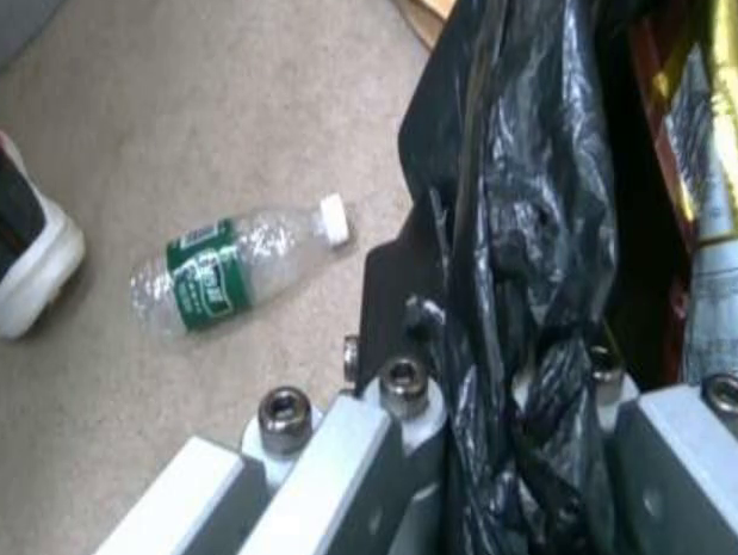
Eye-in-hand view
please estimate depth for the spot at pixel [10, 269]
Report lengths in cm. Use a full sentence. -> The spot at pixel [10, 269] is at a depth of 46.5 centimeters.
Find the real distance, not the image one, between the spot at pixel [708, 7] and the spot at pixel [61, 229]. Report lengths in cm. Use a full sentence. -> The actual distance between the spot at pixel [708, 7] and the spot at pixel [61, 229] is close to 49.6 centimeters.
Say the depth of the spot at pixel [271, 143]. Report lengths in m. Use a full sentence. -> The spot at pixel [271, 143] lies at roughly 0.570 meters from the camera.
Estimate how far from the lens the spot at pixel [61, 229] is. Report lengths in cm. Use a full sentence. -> The spot at pixel [61, 229] lies at roughly 49.3 centimeters from the camera.
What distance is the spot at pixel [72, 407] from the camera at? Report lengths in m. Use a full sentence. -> The spot at pixel [72, 407] appears at a camera distance of 0.486 meters.
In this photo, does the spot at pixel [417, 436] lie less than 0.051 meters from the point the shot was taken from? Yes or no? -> No
